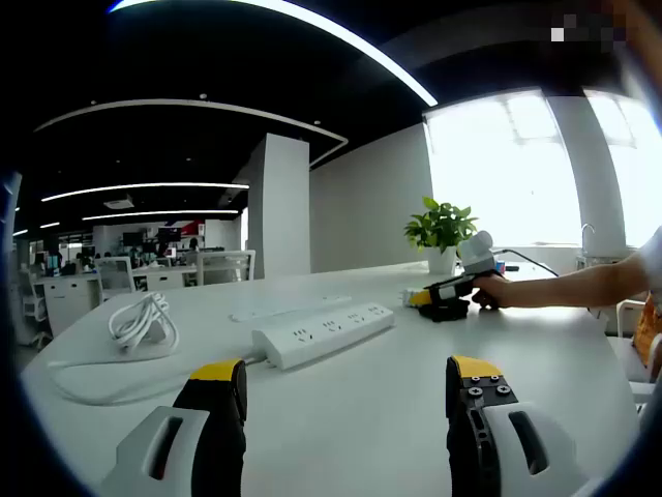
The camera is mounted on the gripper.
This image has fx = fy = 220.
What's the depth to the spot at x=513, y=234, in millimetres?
Depth: 1676 millimetres.
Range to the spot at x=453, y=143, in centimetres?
That's 206 centimetres.
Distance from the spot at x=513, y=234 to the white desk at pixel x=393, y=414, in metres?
I'd say 2.32 metres.
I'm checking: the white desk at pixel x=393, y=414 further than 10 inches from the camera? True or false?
False.
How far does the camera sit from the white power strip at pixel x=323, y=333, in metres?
It's 0.26 metres away.
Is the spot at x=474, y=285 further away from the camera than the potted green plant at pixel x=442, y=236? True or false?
False.
